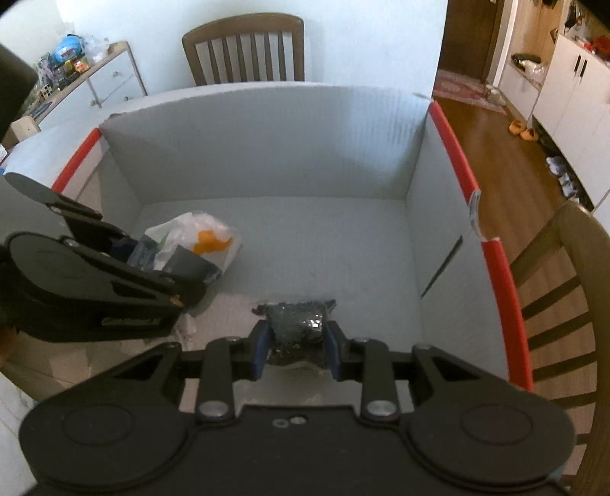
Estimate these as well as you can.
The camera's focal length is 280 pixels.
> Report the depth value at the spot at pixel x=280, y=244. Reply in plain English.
The depth is 23.6 centimeters.
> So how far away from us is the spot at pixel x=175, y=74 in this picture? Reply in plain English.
I'd say 97.9 centimeters.
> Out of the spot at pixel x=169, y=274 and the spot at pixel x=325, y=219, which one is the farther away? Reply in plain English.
The spot at pixel x=325, y=219, it's more distant.
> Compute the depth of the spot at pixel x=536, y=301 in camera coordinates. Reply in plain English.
About 32.8 centimeters from the camera.
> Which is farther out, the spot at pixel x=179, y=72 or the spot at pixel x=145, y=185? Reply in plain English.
The spot at pixel x=179, y=72 is more distant.
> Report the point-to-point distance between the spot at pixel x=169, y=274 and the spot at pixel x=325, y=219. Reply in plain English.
Estimated: 14.0 centimeters.
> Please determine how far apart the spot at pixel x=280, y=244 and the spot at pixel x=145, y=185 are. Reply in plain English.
~15.5 centimeters
